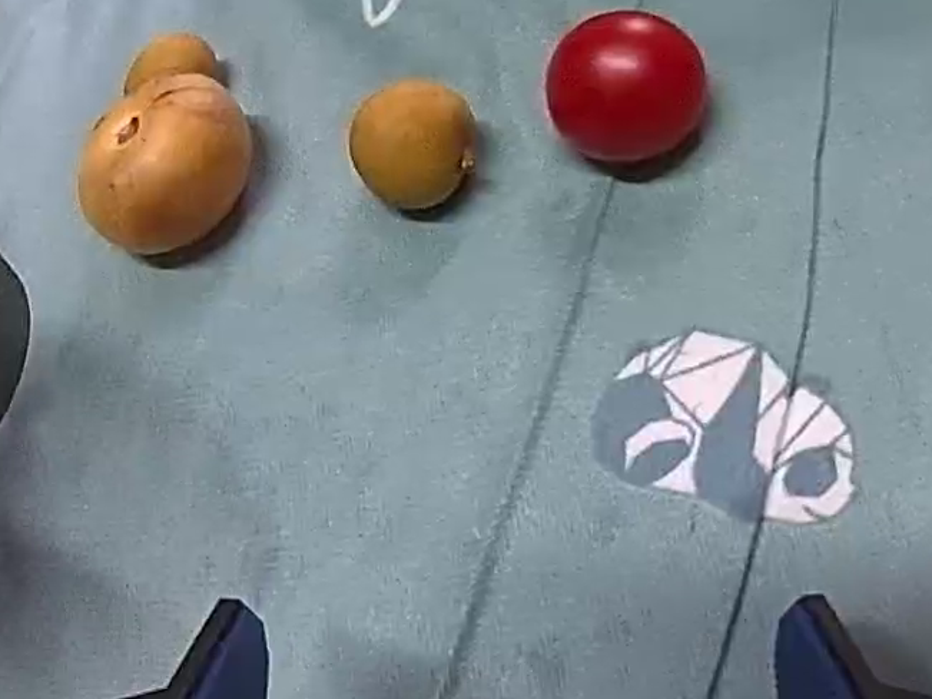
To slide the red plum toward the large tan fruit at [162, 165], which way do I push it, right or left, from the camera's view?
Left.
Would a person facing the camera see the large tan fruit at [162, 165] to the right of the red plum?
Yes.
